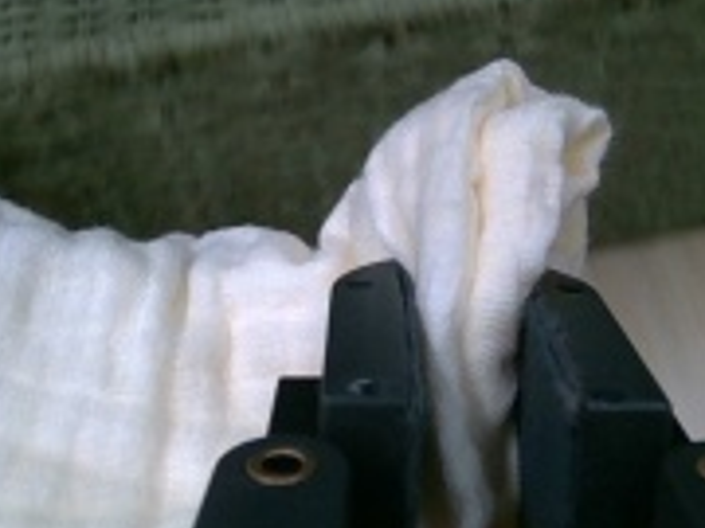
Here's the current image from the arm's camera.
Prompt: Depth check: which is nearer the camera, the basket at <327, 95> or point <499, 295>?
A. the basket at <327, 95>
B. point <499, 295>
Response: B. point <499, 295>

